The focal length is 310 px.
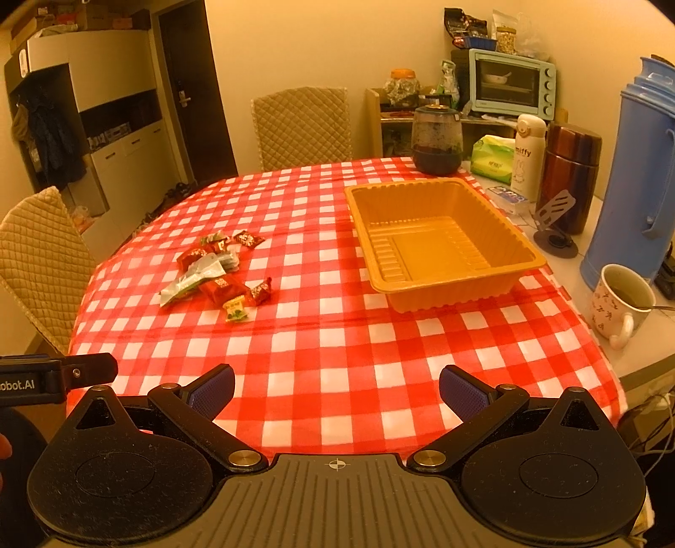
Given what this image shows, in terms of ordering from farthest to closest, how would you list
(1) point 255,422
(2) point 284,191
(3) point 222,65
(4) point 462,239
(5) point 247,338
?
(3) point 222,65, (2) point 284,191, (4) point 462,239, (5) point 247,338, (1) point 255,422

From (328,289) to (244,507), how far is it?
371mm

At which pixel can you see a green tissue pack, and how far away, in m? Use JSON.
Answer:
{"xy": [492, 157], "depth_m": 0.645}

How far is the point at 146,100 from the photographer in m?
2.273

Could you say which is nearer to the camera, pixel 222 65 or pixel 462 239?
pixel 462 239

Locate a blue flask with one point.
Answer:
[636,184]

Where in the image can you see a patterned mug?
(615, 301)

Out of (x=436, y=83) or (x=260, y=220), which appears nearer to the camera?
(x=260, y=220)

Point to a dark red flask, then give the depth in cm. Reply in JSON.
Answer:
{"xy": [569, 167], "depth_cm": 39.9}

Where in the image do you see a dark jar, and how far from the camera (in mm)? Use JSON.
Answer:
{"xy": [436, 141], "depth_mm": 631}

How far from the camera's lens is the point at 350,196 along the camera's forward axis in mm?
474

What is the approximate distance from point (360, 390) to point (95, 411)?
0.252 metres

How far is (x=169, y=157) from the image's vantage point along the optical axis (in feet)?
8.996

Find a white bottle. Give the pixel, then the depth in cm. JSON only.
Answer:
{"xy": [525, 155], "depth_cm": 50.8}

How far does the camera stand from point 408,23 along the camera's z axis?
3.541ft

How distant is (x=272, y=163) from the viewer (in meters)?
1.326

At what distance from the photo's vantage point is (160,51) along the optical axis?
2.131 m

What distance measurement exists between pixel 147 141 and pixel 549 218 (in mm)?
3114

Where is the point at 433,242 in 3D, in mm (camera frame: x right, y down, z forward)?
(152, -76, 472)

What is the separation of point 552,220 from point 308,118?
113.8 cm

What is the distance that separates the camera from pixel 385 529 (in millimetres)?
39

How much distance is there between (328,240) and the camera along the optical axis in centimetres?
50.4

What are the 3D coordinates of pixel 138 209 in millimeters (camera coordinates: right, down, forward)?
(-1720, -709, 2296)
